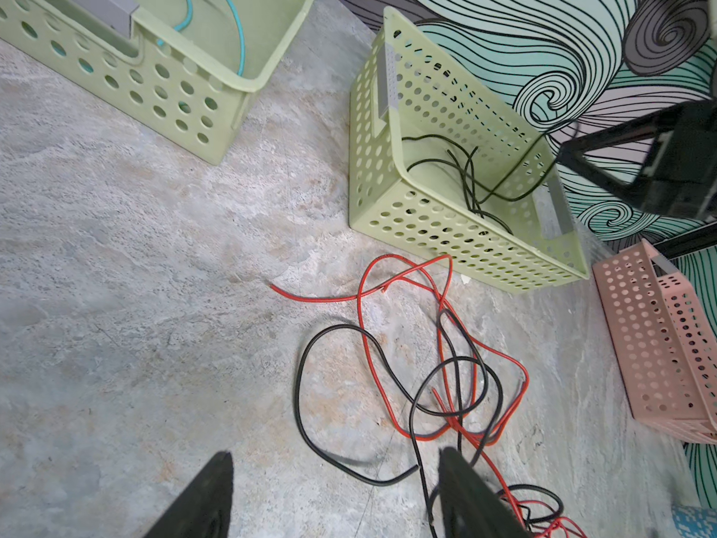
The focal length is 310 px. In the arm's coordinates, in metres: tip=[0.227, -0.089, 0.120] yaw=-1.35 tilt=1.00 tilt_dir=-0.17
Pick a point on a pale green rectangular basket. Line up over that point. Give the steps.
Pale green rectangular basket: pixel (416, 95)
Going straight down, the gripper lands at: (237, 447)
Error right in the image ≈ 0.164 m
Error up in the image ≈ 0.361 m
Image right, in the arm's axes = (cos(yaw), sin(yaw)) = (cos(-1.35), sin(-1.35)) = (0.219, -0.976)
Image up, in the arm's axes = (-sin(yaw), cos(yaw)) = (0.976, 0.219)
Move = error right × image right + error up × image up = 0.164 × (0.219, -0.976) + 0.361 × (0.976, 0.219) = (0.388, -0.081) m
Goal = tip + move = (0.227, -0.089) + (0.388, -0.081) = (0.615, -0.170) m
Distance to move = √(0.388² + (-0.081)²) = 0.396 m
Lined up before moving (within 0.02 m)? 0.396 ≥ 0.02, so no
